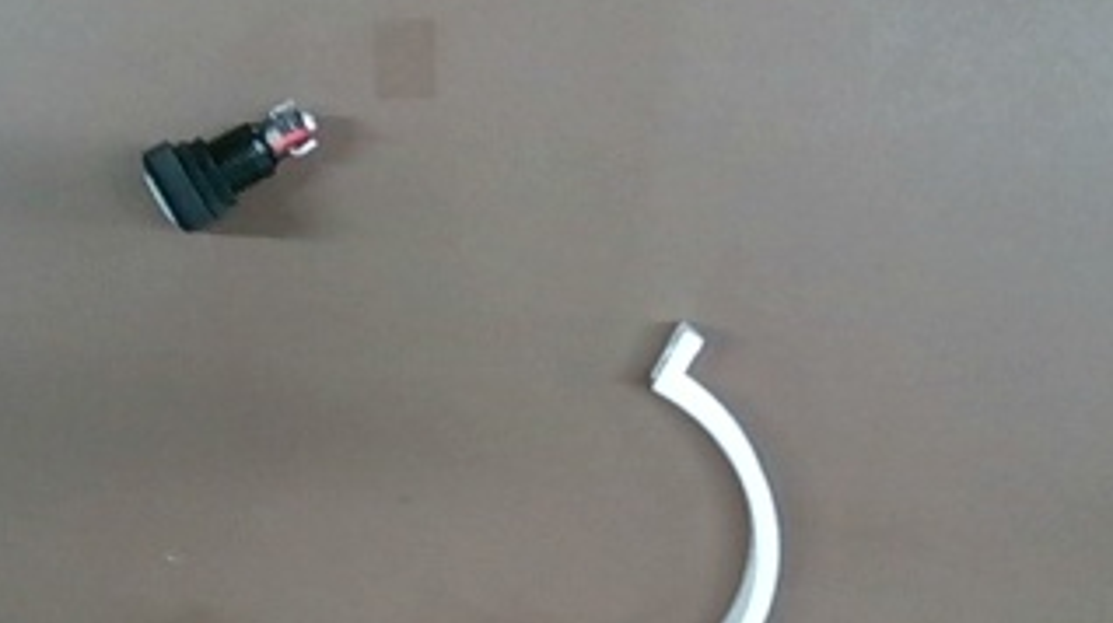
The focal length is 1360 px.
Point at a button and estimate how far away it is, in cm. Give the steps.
Pixel: (218, 173)
Endpoints: (152, 195), (316, 146)
Size in pixels = sqrt((316 - 152)**2 + (195 - 146)**2) = 171 px
Actual size ~ 6.4 cm
Distance = focal length * actual size / size in pixels = 1360 * 6.4 / 171 = 50.9 cm
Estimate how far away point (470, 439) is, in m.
0.543
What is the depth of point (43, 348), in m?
0.549
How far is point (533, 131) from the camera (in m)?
0.523
